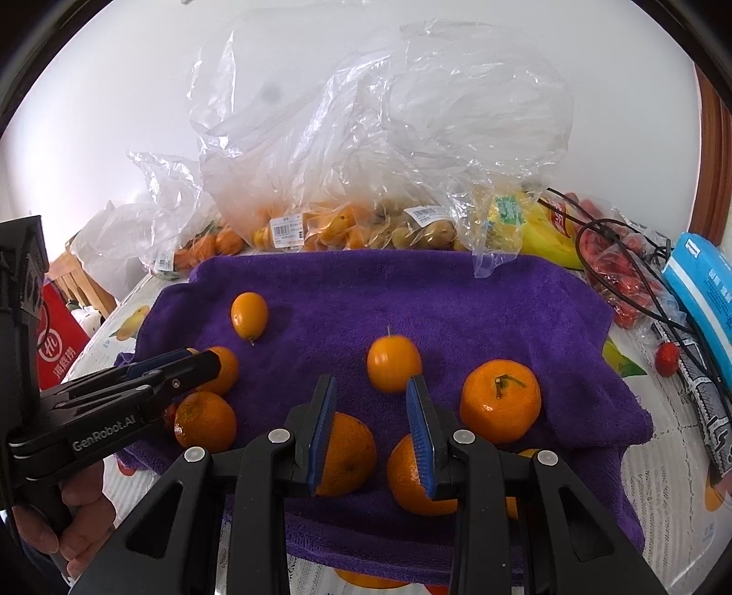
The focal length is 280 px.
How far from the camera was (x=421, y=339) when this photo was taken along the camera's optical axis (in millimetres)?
197

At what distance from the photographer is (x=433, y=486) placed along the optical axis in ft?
0.207

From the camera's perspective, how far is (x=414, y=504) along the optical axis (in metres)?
0.095

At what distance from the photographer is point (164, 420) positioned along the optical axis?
0.469 feet

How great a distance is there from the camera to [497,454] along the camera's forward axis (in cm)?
6.5

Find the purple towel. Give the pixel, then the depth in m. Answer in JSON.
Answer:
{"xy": [458, 302], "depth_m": 0.215}

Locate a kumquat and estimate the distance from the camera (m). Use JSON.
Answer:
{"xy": [394, 363], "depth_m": 0.154}

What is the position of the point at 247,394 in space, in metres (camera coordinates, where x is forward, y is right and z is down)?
(0.178, -0.086, 0.058)

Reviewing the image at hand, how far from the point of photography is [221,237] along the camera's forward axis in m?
0.341

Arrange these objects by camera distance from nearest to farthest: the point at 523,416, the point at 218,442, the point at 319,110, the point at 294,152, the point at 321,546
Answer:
the point at 321,546, the point at 523,416, the point at 218,442, the point at 319,110, the point at 294,152

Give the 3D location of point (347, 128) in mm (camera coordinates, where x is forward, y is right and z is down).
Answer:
(196, -20, -150)

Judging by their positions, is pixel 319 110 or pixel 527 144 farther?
pixel 319 110

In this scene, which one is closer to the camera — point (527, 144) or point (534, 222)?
point (527, 144)

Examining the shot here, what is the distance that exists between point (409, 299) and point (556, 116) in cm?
17.3

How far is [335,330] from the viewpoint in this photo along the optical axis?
0.215 metres

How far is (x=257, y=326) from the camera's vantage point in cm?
20.8

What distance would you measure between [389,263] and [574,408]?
174 millimetres

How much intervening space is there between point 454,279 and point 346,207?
0.470 feet

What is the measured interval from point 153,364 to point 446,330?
209mm
